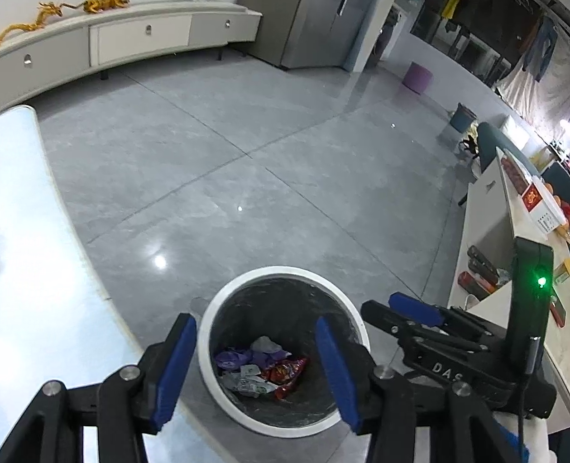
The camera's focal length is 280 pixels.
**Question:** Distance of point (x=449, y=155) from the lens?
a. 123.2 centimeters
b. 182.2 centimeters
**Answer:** b

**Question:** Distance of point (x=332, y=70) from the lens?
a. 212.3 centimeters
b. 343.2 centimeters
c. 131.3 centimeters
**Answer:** a

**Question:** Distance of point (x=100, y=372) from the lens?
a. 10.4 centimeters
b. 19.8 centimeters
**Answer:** a

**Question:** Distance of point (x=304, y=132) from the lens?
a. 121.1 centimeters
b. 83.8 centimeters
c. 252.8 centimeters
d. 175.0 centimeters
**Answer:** a

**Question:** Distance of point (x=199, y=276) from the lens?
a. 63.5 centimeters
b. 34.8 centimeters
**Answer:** a

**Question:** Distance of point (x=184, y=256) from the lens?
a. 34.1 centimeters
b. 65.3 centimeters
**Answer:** b

